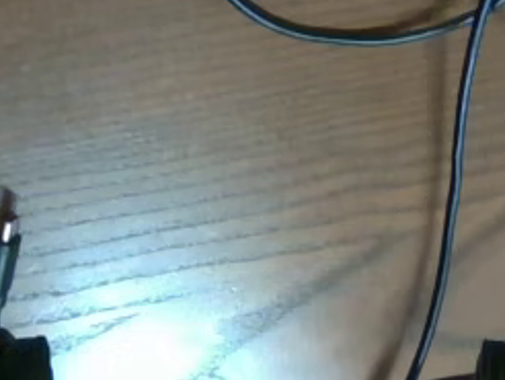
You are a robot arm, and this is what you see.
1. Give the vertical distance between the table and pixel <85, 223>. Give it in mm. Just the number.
0
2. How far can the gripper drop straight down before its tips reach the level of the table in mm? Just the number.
162
